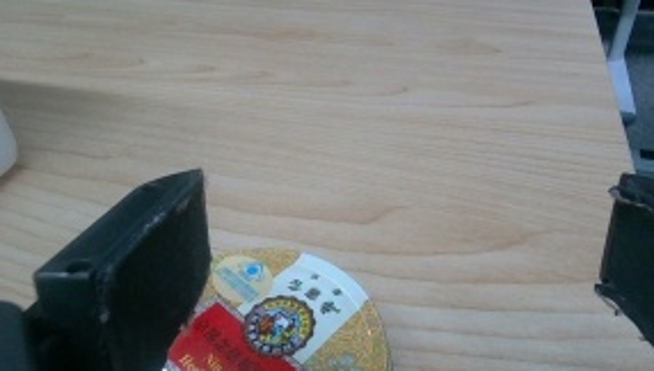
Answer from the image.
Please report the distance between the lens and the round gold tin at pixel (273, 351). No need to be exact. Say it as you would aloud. Twelve centimetres.
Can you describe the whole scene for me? Two dark gripper fingers reach in from the left and right over a pale wood-grain table. Between them, at the bottom of the view, is a round gold tin with red and white areas and an ornate emblem on its lid. Part of a white object shows at the left edge, and the table's edge is visible on the right with a darker area beyond it.
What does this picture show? It shows a round, gold-coloured tin with a decorated lid on a light wooden table, seen between two black gripper fingers.
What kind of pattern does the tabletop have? The tabletop has a light wood-grain pattern with wavy lines running across it.
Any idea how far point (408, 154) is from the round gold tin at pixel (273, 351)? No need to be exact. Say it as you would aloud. Twelve centimetres.
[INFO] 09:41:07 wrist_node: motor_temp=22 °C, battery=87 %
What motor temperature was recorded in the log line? The log line recorded a motor temperature of 22 °C.
